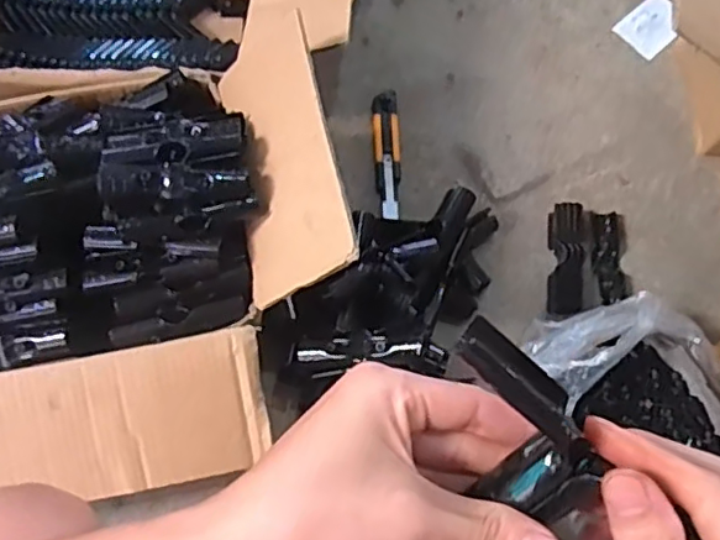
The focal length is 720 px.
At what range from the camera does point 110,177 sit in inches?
25.06

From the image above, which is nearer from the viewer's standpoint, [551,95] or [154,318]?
[154,318]

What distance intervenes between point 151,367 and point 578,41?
0.70 metres

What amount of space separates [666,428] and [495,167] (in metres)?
0.36

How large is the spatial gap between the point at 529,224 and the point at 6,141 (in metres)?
0.59

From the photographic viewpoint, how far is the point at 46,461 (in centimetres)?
66.8

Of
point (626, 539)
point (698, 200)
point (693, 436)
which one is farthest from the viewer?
point (698, 200)

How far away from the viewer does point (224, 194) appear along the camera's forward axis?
2.184 feet

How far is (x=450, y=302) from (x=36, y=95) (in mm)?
509

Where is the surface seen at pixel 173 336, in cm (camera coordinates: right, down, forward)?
(-17.9, 6.4, 68.2)

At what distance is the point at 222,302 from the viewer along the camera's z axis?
69.0 centimetres

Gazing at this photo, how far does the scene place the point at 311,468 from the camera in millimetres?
270

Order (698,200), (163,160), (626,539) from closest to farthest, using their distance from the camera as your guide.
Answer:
(626,539) → (163,160) → (698,200)

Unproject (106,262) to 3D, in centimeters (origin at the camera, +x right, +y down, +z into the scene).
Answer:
(-24.2, -0.7, 67.7)

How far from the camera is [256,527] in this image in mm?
258

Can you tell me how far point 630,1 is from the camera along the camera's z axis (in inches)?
39.34

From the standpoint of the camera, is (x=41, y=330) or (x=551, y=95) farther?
(x=551, y=95)

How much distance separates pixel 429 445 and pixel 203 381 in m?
0.41

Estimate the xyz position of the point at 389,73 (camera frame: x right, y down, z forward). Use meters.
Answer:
(0.039, -0.260, 0.951)

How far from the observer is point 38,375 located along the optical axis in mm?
665

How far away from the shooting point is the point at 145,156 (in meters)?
0.66

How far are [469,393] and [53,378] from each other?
1.633 ft

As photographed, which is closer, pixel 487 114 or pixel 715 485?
pixel 715 485
